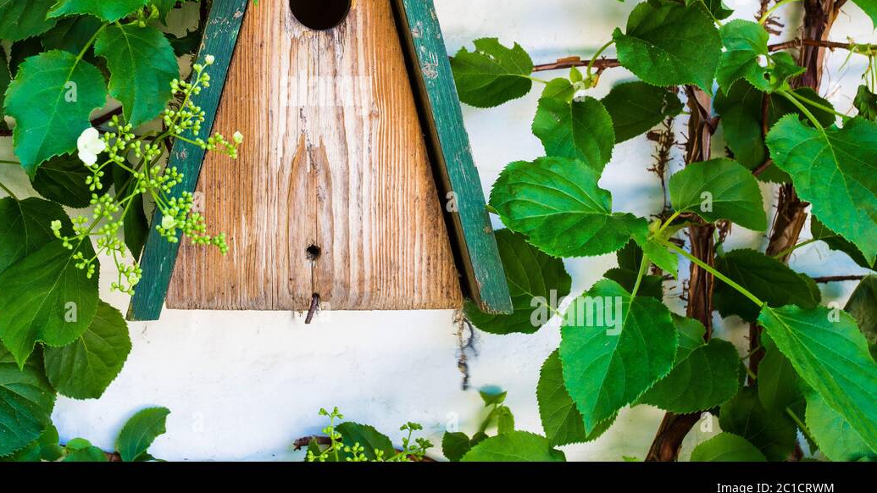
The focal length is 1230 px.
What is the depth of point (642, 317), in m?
0.655
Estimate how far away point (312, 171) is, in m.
0.650
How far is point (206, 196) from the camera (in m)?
0.653
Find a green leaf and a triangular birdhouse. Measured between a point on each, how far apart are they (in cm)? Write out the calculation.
Green leaf: pixel (561, 207), depth ~ 66.9 cm
Triangular birdhouse: pixel (333, 115), depth ~ 64.8 cm
Gap across the image ~ 13.4 cm
Depth gap = 66.9 - 64.8 = 2.1 cm
Total distance = sqrt(gap across the image**2 + depth gap**2) = sqrt(13.4**2 + 2.1**2) = 13.6 cm
